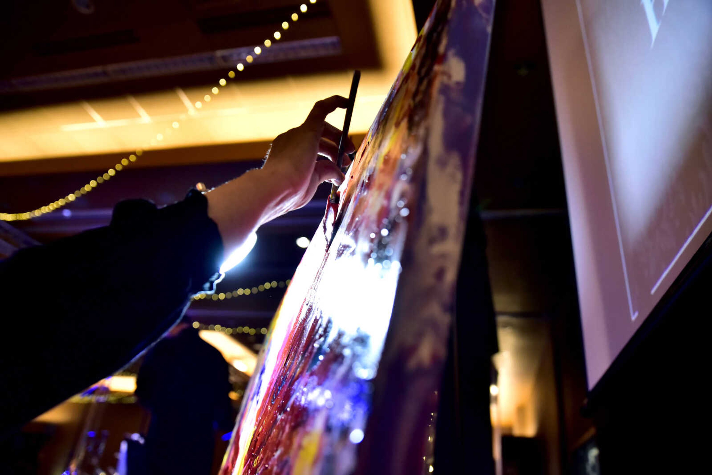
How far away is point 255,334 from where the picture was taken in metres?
6.88

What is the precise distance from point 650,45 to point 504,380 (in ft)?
24.4

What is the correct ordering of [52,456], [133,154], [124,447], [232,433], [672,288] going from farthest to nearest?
[52,456] → [133,154] → [124,447] → [672,288] → [232,433]

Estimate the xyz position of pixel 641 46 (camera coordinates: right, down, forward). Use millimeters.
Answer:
(513, -344, 797)

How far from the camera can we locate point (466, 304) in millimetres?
1009

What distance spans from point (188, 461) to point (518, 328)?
433 cm

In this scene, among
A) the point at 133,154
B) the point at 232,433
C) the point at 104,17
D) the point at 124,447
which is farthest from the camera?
the point at 133,154

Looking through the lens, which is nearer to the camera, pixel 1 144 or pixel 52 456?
pixel 1 144

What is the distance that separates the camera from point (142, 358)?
654 centimetres

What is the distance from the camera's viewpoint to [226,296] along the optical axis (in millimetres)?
5641

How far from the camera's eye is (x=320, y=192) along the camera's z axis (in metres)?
3.58

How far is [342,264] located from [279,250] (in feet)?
14.4

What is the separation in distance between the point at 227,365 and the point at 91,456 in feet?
28.0

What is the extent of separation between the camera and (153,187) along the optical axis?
4059 mm

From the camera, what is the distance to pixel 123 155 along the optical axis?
3.88 metres

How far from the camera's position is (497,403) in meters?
6.96

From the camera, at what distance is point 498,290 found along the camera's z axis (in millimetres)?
4625

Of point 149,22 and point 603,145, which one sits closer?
point 603,145

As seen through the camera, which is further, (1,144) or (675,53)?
(1,144)

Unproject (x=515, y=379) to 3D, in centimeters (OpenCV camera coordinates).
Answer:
(262, 234, 729)

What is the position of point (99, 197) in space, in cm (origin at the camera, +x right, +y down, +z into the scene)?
(-247, -38, 426)

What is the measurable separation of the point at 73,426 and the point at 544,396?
30.7ft

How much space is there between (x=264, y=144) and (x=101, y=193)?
1781mm
